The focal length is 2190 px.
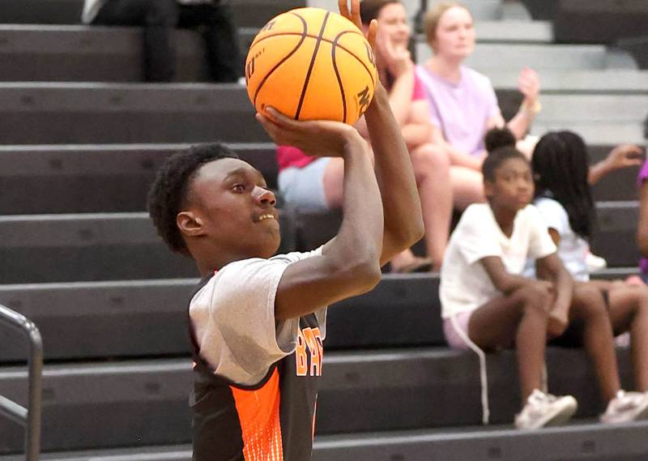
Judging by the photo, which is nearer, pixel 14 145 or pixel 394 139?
pixel 394 139

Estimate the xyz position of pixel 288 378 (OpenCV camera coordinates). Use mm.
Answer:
(-65, 274, 4038)

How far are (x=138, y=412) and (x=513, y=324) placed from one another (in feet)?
4.72

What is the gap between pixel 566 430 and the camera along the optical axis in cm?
789

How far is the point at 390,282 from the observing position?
28.0 feet

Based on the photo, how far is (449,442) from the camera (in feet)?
25.1

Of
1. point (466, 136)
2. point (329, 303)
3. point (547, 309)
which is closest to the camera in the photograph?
point (329, 303)

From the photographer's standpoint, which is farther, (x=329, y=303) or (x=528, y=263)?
(x=528, y=263)

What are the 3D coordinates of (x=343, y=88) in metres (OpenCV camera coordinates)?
(0.04, -0.27, 4.14)

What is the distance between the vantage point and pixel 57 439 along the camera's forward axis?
749 centimetres

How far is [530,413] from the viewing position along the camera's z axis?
7892 mm

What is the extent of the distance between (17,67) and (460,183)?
2.07 metres

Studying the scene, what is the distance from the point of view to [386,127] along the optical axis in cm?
439

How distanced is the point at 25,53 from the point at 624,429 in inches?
128

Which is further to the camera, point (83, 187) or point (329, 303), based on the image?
point (83, 187)

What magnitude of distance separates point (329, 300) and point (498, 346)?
4.48m

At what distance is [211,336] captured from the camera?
3.94 meters

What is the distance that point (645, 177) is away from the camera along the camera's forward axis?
8.79 meters

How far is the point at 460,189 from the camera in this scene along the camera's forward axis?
9012mm

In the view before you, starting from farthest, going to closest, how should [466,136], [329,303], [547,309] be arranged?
[466,136]
[547,309]
[329,303]

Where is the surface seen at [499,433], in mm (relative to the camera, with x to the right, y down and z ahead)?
(621, 720, 7751)

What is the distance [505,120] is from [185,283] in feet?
9.36

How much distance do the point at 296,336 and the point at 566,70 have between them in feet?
27.0
